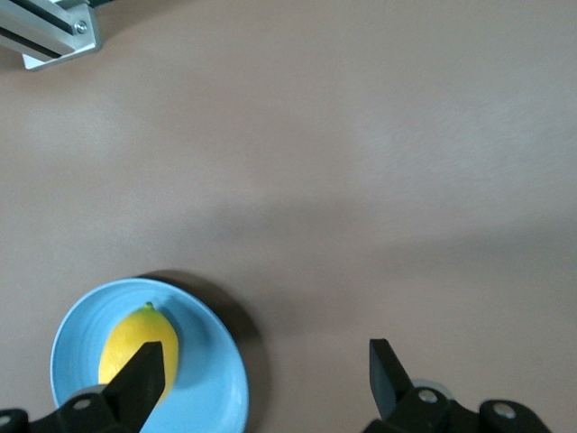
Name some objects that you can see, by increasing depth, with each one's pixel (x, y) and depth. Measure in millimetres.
yellow lemon: [146, 324], 283 mm
blue bowl: [209, 393], 309 mm

